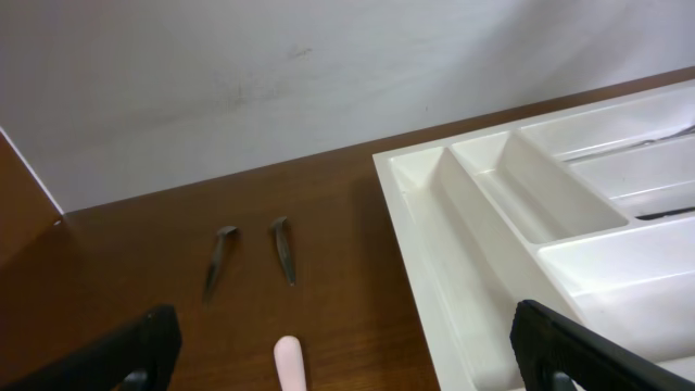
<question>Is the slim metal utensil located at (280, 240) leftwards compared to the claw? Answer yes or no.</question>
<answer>Yes</answer>
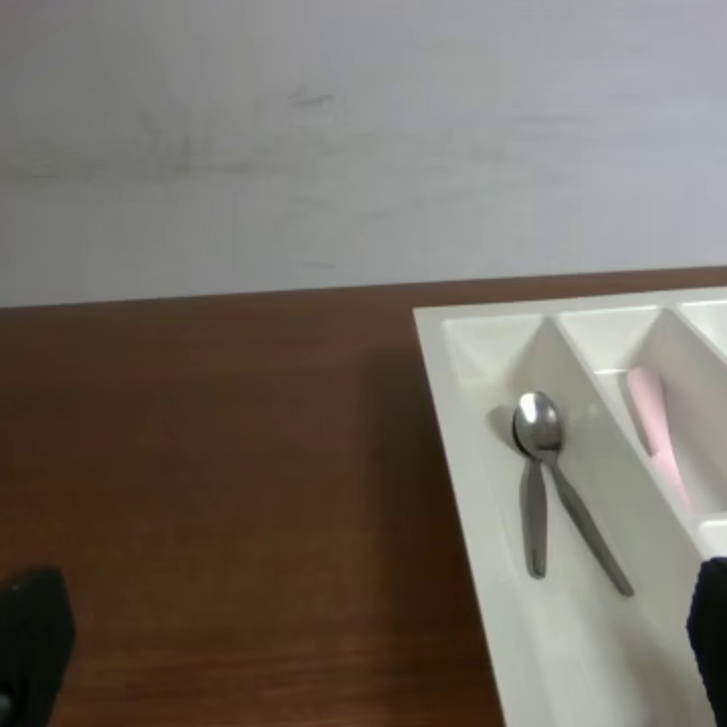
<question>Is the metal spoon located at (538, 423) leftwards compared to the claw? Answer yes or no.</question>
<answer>No</answer>
